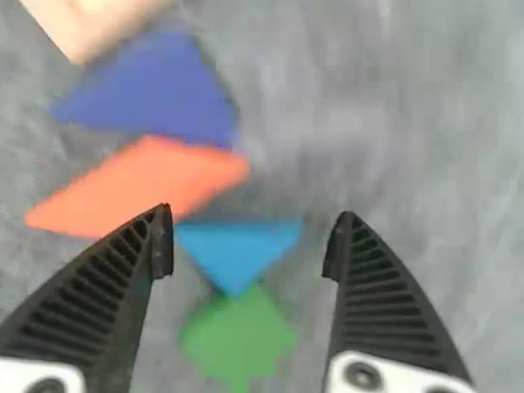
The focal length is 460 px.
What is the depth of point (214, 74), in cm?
16.1
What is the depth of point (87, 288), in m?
0.095
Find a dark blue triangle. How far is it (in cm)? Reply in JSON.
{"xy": [154, 91], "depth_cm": 15.0}
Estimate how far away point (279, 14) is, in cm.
16.1
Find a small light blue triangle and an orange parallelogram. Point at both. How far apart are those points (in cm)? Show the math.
Small light blue triangle: at (238, 251), depth ≈ 17.3 cm
Orange parallelogram: at (143, 188), depth ≈ 15.6 cm
Gap in the image plane ≈ 4.2 cm
Depth gap = 17.3 - 15.6 = 1.7 cm
Distance = √(gap in the image plane² + depth gap²) = √(4.2² + 1.7²) = 4.5 cm
